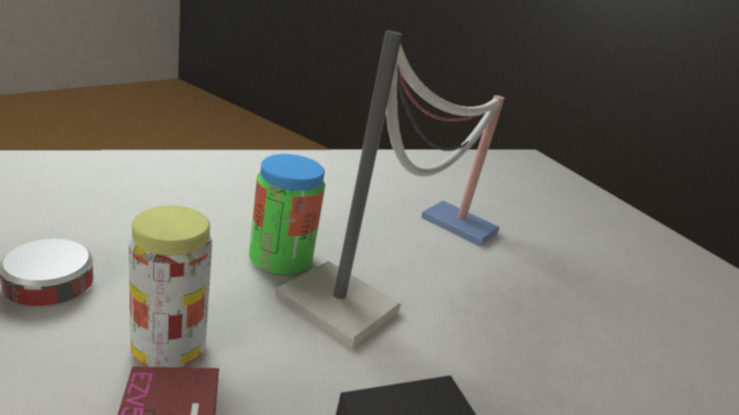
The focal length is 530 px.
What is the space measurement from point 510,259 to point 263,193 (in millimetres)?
409

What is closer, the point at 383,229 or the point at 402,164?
the point at 402,164

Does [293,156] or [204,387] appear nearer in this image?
[204,387]

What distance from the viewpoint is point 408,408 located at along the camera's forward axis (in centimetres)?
46.9

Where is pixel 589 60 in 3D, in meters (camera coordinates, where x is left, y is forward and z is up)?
(-0.977, 2.335, 0.654)

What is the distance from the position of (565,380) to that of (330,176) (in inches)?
21.11

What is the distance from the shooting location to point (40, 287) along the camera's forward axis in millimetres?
525

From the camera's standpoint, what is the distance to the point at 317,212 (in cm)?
64.5

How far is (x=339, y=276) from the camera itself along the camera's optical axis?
611mm

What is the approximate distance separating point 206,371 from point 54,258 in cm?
26.0

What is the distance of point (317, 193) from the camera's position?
2.066 feet

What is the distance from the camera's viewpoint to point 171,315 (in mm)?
466

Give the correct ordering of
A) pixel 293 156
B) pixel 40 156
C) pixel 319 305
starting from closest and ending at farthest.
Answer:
pixel 319 305
pixel 293 156
pixel 40 156

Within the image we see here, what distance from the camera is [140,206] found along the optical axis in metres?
0.750

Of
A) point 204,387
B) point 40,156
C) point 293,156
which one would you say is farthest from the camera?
point 40,156

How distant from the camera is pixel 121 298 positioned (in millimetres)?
575

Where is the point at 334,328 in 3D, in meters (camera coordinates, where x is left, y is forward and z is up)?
(0.039, 0.581, -0.134)

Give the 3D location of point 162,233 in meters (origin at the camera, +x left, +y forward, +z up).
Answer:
(0.174, 0.442, -0.022)

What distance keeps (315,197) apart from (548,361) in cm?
33.8

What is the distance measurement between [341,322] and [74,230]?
367 mm

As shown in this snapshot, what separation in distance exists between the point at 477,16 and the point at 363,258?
85.09 inches

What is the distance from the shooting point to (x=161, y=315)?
463mm

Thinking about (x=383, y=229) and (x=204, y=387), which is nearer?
(x=204, y=387)
